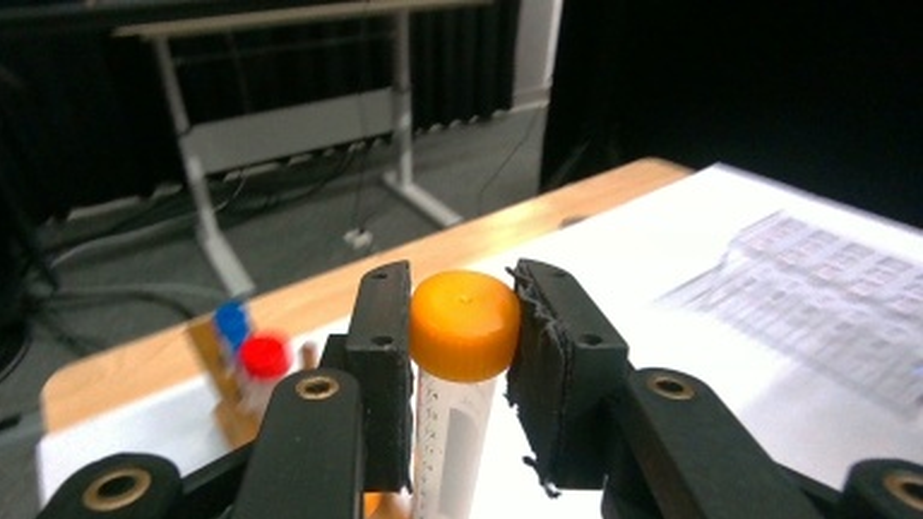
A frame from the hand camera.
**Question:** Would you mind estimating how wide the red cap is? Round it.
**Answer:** 2 centimetres

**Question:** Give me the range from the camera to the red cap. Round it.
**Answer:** 21 centimetres

